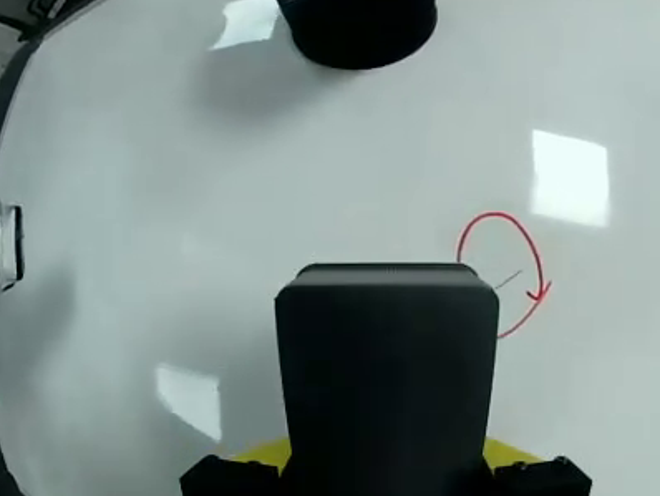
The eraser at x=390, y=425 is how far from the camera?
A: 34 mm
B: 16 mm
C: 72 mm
C
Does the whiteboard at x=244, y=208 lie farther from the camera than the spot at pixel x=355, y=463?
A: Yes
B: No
A
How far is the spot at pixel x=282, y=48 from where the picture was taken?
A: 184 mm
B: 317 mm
A
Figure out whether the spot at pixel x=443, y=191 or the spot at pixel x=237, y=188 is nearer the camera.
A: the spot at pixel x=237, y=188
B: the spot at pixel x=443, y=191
B
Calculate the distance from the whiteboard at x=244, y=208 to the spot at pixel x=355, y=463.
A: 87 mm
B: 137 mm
B
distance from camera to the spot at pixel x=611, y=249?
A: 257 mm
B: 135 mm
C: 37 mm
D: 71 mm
B
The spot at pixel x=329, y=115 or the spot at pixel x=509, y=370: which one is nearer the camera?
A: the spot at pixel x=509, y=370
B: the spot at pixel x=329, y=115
A
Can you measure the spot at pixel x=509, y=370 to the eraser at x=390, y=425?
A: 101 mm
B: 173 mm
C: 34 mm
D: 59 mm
A
